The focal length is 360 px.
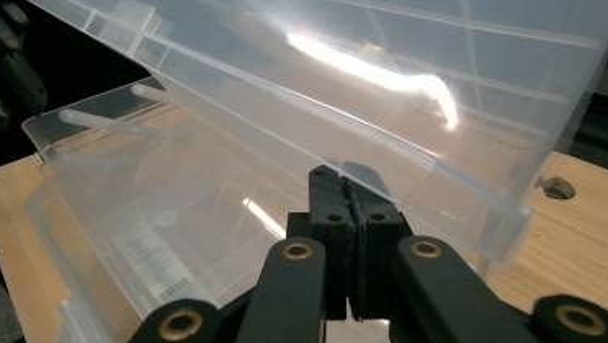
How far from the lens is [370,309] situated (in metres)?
0.080

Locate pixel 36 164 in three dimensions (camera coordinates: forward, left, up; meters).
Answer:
(0.496, 0.370, 0.010)

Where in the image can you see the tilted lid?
(358,75)

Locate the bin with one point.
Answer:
[128,222]

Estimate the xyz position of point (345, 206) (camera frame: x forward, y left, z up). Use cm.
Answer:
(8.7, -1.0, -0.9)

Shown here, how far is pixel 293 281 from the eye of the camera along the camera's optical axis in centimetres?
6.2

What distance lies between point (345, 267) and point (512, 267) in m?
0.329

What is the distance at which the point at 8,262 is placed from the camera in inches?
14.39

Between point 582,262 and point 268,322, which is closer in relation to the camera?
point 268,322

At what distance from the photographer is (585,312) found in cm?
5.4

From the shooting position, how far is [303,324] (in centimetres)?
5.2

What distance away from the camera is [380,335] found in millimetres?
290

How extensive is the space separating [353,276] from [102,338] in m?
0.189

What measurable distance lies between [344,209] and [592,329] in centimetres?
4.9

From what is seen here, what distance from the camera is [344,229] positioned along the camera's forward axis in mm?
79

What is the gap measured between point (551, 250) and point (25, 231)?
560 millimetres

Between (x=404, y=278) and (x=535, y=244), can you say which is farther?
(x=535, y=244)

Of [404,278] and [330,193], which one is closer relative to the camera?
[404,278]

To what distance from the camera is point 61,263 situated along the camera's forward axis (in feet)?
0.818

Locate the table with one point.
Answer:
(603, 222)
